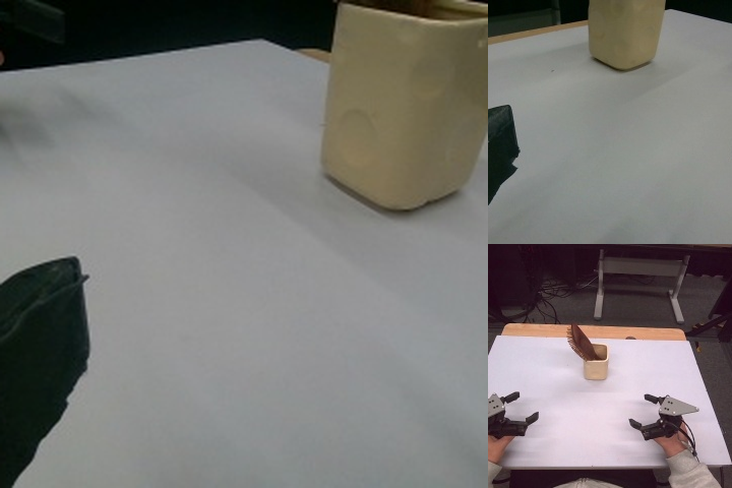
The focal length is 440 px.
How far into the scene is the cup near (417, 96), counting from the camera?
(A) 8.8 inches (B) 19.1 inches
(A)

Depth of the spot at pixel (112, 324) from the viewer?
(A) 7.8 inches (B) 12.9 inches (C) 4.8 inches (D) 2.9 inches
(A)

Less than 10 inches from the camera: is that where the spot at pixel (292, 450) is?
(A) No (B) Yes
(B)

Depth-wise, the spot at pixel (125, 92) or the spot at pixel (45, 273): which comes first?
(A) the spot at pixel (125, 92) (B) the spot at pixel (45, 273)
(B)

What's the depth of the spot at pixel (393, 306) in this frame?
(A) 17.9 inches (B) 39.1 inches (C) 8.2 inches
(C)

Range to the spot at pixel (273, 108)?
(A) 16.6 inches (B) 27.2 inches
(A)

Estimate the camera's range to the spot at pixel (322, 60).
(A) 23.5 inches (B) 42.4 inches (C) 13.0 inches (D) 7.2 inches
(A)

